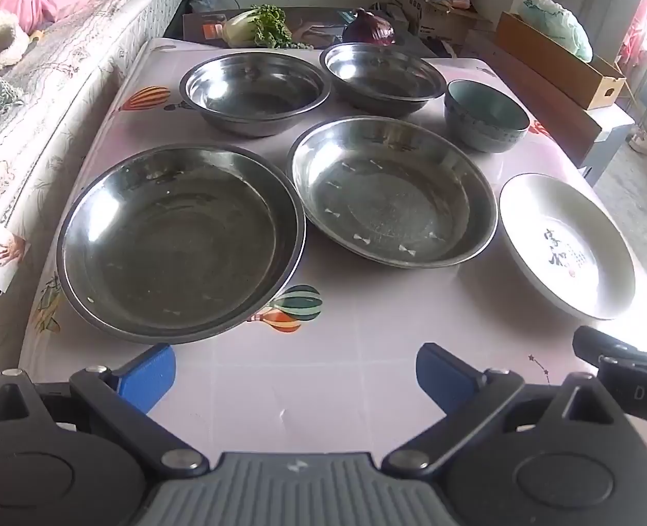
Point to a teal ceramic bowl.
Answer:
[486,114]

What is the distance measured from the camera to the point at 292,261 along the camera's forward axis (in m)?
0.267

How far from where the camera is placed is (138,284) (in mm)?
273

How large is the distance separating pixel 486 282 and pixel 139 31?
0.960 meters

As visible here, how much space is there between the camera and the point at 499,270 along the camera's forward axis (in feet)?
1.091

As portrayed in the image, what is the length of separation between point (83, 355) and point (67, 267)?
6.8cm

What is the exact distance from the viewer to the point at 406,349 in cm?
27.7

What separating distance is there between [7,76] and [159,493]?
0.645 meters

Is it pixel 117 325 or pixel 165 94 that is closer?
pixel 117 325

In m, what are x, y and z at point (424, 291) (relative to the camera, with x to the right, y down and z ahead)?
(0.084, 0.023, 0.311)

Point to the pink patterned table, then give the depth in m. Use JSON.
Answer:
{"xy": [344, 370], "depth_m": 0.263}

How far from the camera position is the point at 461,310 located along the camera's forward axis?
30.4 centimetres

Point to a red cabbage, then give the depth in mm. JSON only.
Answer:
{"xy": [370, 29], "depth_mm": 631}

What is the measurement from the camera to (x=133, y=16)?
24.90 inches

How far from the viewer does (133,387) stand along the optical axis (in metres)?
0.098

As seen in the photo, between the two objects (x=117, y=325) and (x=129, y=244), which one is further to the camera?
(x=129, y=244)

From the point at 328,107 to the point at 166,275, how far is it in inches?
11.78

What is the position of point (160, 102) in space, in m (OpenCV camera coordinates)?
(-0.205, -0.205, 0.429)

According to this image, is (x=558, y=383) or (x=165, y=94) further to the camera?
(x=165, y=94)

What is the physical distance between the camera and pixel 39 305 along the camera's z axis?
263mm
